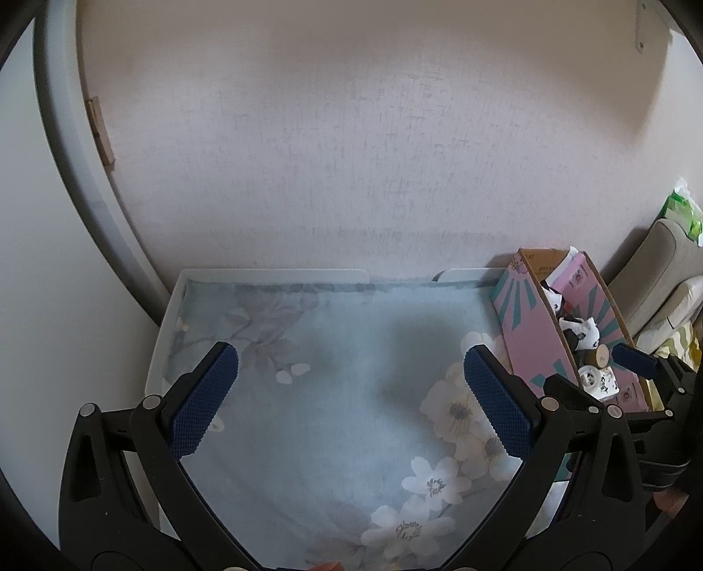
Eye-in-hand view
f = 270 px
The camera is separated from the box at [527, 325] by 0.29 meters.
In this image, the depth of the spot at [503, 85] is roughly 0.17 meters.
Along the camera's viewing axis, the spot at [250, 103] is 0.18 meters out.
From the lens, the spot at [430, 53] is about 0.16 meters away.
